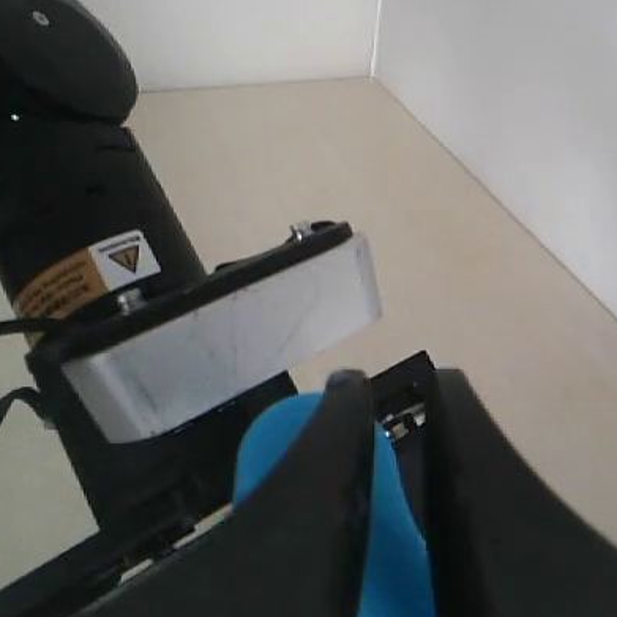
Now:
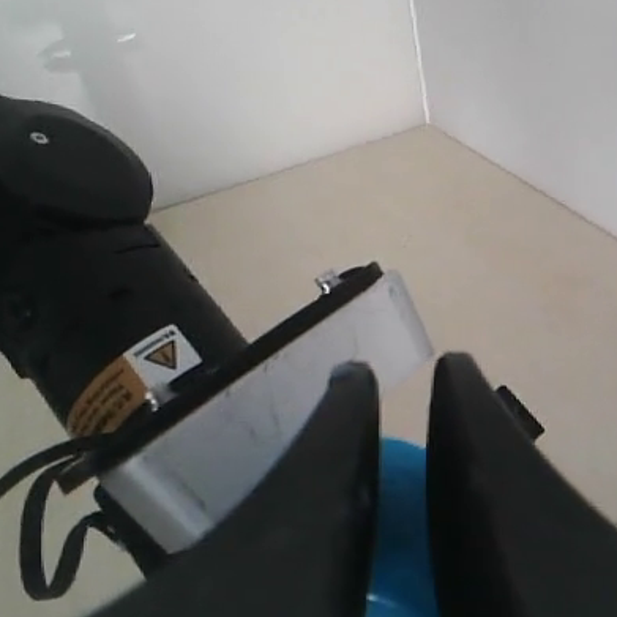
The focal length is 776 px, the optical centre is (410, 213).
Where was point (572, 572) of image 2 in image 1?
on the gripper
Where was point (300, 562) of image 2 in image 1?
on the gripper
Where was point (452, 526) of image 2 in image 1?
on the gripper
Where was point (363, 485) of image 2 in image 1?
on the gripper
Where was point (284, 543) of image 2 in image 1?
on the gripper
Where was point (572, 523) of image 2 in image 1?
on the gripper
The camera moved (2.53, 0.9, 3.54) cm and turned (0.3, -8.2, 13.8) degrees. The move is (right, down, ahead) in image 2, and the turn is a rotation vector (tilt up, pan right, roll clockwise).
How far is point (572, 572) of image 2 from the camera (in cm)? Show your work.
Match in image 1: it moves with the camera, so can't triangulate
Depth ≈ 6.3 cm
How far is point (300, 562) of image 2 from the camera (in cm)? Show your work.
Match in image 1: it moves with the camera, so can't triangulate
Depth ≈ 6.7 cm
